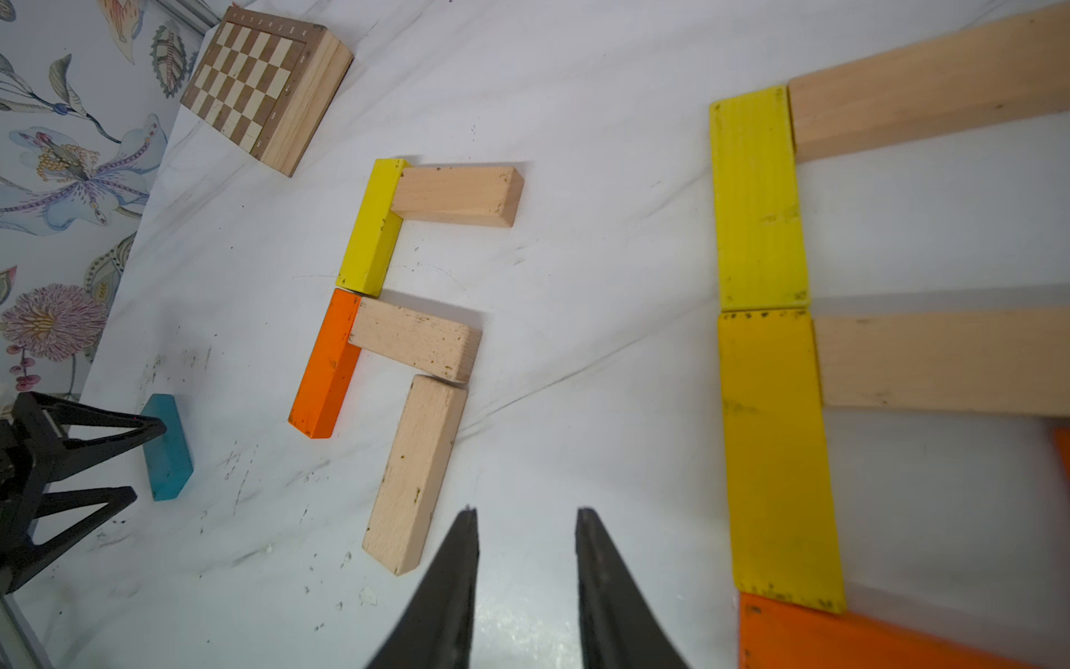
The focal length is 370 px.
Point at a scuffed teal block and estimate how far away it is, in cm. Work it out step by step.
Position in the image: (169, 463)
Edge pixels: (155, 394), (175, 496)
Span in pixels = √((175 - 155)² + (496 - 394)²) = 104 px
Real span ≈ 9.2 cm
Depth = focal length · real span / span in pixels = 370 · 9.2 / 104 = 32.7 cm
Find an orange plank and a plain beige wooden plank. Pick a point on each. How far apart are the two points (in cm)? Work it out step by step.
Orange plank: pixel (332, 360), depth ≈ 24.2 cm
Plain beige wooden plank: pixel (875, 374), depth ≈ 12.3 cm
Gap in the image plane ≈ 23.9 cm
Depth gap = 24.2 - 12.3 = 11.9 cm
Straight-line distance = √(gap in the image plane² + depth gap²) = √(23.9² + 11.9²) = 26.7 cm
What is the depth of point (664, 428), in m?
0.161
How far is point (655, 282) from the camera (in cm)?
17.6
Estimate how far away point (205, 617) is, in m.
0.261
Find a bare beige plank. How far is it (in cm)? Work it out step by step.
Position in the image: (407, 498)
Edge pixels: (386, 468), (441, 484)
Span in pixels = √((441 - 386)² + (484 - 468)²) = 57 px
Real span ≈ 3.2 cm
Depth = focal length · real span / span in pixels = 370 · 3.2 / 57 = 20.8 cm
